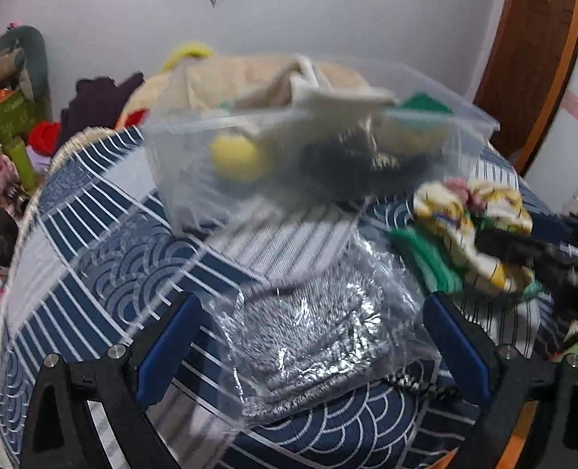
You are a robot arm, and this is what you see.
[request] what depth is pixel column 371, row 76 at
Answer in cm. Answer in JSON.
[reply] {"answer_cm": 27.0}
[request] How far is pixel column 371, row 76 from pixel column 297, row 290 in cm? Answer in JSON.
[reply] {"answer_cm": 27.2}
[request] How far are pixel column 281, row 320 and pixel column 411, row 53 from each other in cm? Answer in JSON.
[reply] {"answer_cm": 197.9}
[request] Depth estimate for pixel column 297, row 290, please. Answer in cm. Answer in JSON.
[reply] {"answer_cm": 12.2}
